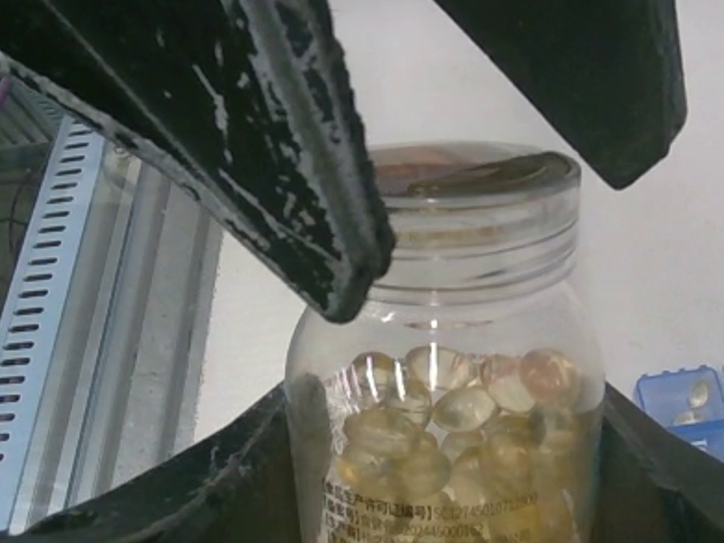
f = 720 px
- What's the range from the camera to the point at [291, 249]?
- Estimated at 0.080 metres.
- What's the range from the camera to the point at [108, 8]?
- Estimated at 0.083 metres.
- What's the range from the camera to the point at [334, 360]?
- Estimated at 0.100 metres.
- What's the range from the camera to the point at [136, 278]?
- Estimated at 0.436 metres.
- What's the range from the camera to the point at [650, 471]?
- Estimated at 0.087 metres.
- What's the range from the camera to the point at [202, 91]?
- Estimated at 0.078 metres.
